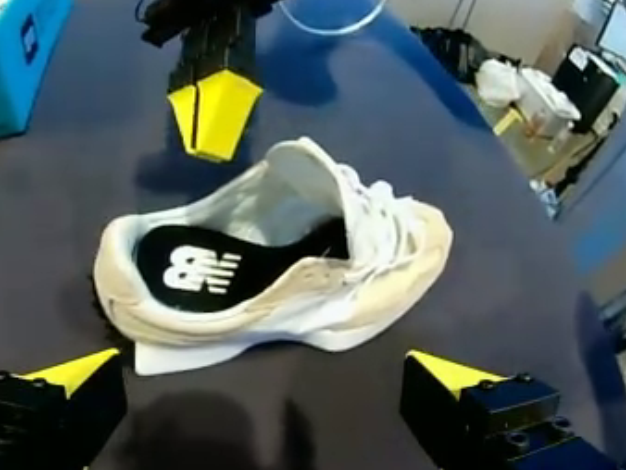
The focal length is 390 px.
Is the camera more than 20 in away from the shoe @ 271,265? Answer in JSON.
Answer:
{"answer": false}
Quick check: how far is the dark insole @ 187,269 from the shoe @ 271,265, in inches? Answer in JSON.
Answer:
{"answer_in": 2.4}
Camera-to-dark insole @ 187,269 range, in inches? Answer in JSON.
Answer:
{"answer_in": 9.3}
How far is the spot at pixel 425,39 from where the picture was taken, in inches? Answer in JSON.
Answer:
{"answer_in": 85.8}
